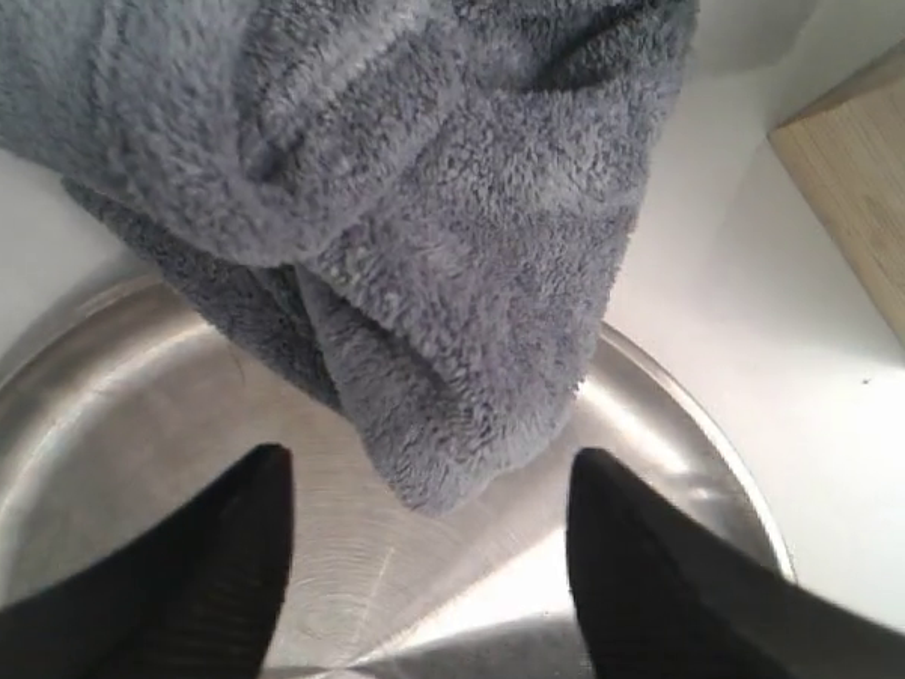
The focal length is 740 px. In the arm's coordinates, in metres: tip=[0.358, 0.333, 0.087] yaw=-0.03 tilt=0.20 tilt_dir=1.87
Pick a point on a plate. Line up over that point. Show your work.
Plate: pixel (77, 435)
Spot straight below the gripper: (437, 470)
Error right in the picture ≈ -0.107 m
Error up in the picture ≈ -0.015 m (measured parallel to the ground, though from here the point appears above the landing spot)
Picture right, in the arm's axes = (cos(yaw), sin(yaw)) = (cos(-0.03), sin(-0.03)) = (1.000, -0.030)
Picture up, in the arm's axes = (-sin(yaw), cos(yaw)) = (0.030, 1.000)
Move = error right · picture right + error up · picture up = -0.107 · (1.000, -0.030) + (-0.015) · (0.030, 1.000) = (-0.107, -0.012) m
Target = tip + move = (0.358, 0.333) + (-0.107, -0.012) = (0.251, 0.321) m
Length of the move = √((-0.107)² + (-0.012)²) = 0.108 m
Lined up before moving (within 0.02 m)? 0.108 ≥ 0.02, so no
